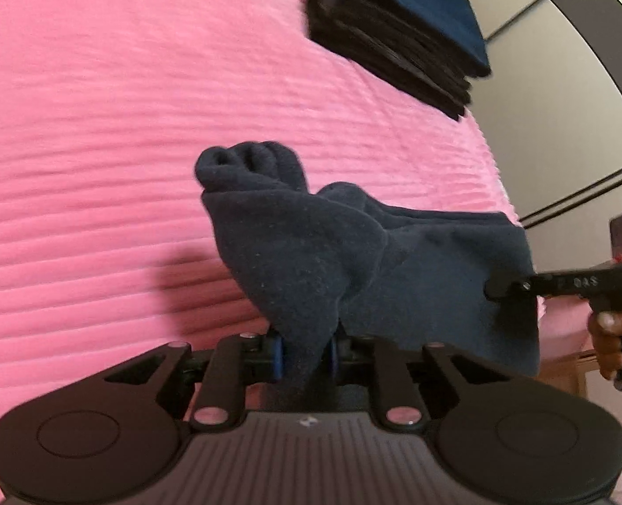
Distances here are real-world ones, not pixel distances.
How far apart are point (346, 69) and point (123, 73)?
1.007 ft

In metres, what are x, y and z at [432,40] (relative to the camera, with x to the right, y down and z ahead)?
(0.194, -0.343, 0.423)

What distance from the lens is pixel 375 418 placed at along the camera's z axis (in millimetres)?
65

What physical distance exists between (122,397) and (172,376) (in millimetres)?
16

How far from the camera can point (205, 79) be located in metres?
0.30

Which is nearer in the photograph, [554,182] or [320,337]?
[320,337]

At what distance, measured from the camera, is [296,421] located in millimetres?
63

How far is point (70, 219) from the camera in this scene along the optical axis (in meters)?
0.20

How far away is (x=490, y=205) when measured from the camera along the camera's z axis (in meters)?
0.52

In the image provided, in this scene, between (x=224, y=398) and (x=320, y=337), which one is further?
(x=320, y=337)

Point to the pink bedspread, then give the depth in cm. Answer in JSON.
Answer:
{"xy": [94, 159], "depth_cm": 21.7}

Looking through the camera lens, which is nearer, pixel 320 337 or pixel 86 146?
pixel 320 337

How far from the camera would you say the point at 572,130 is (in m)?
1.06

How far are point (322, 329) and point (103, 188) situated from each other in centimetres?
21.0

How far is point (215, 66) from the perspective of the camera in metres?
0.31

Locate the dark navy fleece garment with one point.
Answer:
(358, 269)

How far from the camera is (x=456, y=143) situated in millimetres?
522

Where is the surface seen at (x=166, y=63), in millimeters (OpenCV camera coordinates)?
(-152, -199, 278)

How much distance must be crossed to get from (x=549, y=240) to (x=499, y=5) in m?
1.23
